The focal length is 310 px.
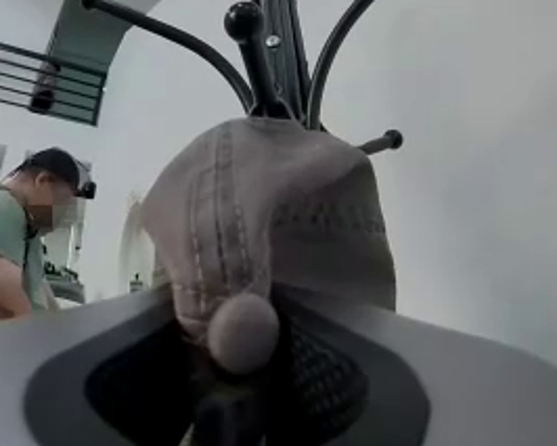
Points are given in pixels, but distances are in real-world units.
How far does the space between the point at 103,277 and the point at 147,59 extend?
1471mm

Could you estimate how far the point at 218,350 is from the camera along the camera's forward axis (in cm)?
9.1

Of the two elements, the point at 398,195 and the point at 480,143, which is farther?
the point at 398,195

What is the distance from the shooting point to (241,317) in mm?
91

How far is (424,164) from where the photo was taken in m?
0.44

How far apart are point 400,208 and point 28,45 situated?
4842 millimetres

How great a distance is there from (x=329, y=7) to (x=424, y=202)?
467 millimetres

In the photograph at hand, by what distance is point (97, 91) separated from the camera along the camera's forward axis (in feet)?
11.91

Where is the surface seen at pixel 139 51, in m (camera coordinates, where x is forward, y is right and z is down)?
(2.097, -1.111, -1.330)

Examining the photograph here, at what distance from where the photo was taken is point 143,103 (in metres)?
1.67

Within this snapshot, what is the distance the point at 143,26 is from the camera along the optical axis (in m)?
0.23

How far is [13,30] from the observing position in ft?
9.22

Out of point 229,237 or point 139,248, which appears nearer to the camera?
point 229,237

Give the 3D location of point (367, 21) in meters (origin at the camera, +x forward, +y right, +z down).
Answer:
(0.507, 0.180, -0.364)

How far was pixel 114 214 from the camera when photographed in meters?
1.79

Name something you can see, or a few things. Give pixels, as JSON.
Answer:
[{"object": "cap", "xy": [264, 208]}]

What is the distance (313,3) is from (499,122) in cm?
51.7

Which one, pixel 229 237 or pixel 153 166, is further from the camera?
pixel 153 166
